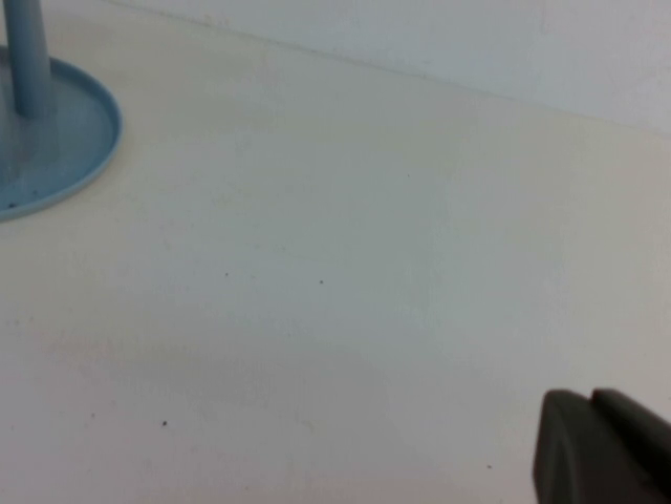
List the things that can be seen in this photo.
A blue round base with a post, a speckled pale surface, dark gripper tips
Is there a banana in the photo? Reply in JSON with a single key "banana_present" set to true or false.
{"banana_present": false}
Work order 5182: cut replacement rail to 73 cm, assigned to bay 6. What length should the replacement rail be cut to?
The replacement rail should be cut to 73 cm.
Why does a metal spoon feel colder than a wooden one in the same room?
Metal conducts heat away from your hand faster than wood does.
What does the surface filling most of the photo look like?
A pale, off-white surface with small dark specks
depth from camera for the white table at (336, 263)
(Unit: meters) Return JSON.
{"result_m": 0.354}
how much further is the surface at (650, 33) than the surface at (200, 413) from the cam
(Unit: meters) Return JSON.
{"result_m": 0.224}
